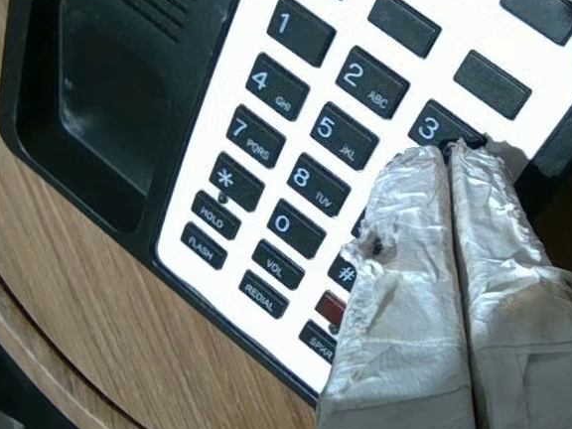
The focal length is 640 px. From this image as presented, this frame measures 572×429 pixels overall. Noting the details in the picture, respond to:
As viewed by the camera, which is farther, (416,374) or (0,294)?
(0,294)

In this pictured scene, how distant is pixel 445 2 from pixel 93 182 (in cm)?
13.3

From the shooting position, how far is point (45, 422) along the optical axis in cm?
47.8

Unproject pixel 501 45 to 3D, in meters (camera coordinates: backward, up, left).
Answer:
(-0.112, 0.031, -0.040)

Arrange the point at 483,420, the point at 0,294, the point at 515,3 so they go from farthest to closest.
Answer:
the point at 0,294
the point at 515,3
the point at 483,420

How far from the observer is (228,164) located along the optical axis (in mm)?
164

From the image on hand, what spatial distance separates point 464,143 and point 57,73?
137 millimetres

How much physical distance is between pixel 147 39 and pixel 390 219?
9.3 cm

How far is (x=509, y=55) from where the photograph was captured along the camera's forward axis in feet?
0.368

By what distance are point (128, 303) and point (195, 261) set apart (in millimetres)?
79

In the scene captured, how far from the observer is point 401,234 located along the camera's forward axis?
0.316 ft

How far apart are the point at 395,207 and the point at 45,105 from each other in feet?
0.484

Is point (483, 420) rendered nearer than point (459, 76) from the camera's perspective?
Yes

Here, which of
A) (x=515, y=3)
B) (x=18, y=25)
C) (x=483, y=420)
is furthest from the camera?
(x=18, y=25)

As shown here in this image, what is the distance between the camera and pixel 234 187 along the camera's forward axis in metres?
0.166

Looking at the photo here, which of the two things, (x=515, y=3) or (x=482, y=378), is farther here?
(x=515, y=3)

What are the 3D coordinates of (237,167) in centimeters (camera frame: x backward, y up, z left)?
(-16.3, 1.2, 1.1)

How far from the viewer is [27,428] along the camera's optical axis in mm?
484

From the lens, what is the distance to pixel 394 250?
0.308ft

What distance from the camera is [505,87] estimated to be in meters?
0.114

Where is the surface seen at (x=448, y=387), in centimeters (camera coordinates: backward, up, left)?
(-7.3, -2.0, -1.9)

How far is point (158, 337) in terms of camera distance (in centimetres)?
25.3

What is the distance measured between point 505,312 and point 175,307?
0.580 ft
